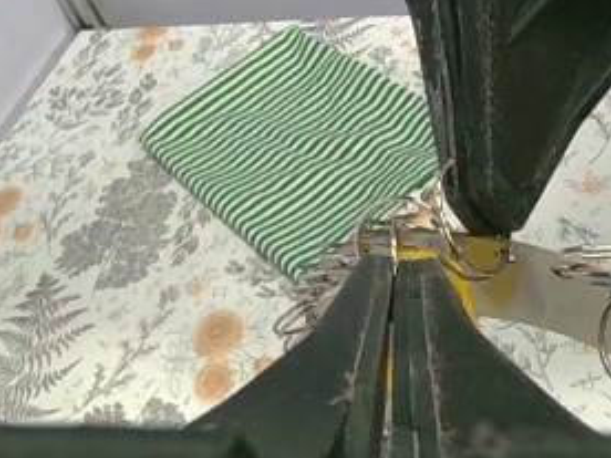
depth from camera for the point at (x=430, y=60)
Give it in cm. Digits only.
16.3
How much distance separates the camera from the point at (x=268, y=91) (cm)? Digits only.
81.3
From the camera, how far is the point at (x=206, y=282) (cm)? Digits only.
69.9
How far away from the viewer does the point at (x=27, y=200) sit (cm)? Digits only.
83.6
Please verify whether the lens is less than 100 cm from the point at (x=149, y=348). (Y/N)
Y
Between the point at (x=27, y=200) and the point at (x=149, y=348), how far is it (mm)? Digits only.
245
